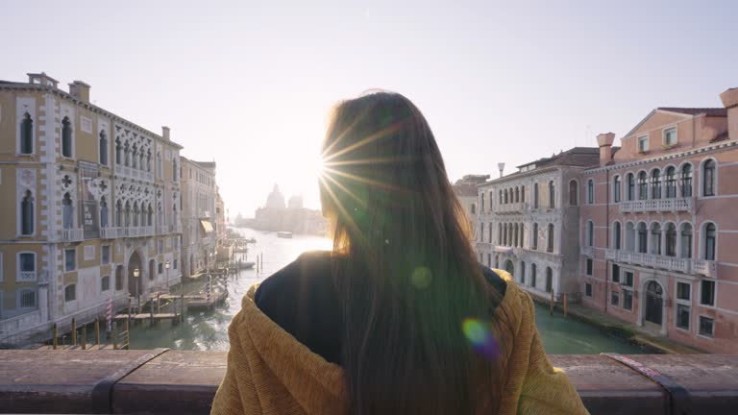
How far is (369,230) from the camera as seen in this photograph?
80 centimetres

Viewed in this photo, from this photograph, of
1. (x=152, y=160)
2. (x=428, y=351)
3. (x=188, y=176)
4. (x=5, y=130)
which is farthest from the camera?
(x=188, y=176)

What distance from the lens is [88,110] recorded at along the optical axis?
15555 mm

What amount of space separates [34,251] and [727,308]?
21.7 meters

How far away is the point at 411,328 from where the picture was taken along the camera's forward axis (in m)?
0.73

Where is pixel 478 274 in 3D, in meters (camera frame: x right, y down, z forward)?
(0.21, 0.13, 0.77)

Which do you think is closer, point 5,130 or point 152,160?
point 5,130

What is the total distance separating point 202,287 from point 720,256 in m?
25.1

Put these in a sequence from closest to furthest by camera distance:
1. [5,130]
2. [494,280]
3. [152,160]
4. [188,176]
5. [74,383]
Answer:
1. [494,280]
2. [74,383]
3. [5,130]
4. [152,160]
5. [188,176]

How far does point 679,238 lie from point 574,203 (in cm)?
596

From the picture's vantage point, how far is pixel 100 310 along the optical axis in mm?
16172

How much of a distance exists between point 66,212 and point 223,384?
17230 millimetres

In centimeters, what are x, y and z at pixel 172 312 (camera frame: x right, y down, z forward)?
(-947, 507, 1972)

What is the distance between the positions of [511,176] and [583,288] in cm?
725

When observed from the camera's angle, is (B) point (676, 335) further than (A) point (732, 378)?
Yes

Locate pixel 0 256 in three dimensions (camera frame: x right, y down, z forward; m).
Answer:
(-12.21, 1.61, 13.56)

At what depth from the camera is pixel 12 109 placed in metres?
13.4

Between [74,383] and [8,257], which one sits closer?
[74,383]

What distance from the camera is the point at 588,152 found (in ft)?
68.7

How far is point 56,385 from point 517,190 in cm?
2408

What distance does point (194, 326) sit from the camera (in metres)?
18.2

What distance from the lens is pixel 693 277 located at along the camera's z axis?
12820 mm

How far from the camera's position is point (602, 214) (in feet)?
57.9
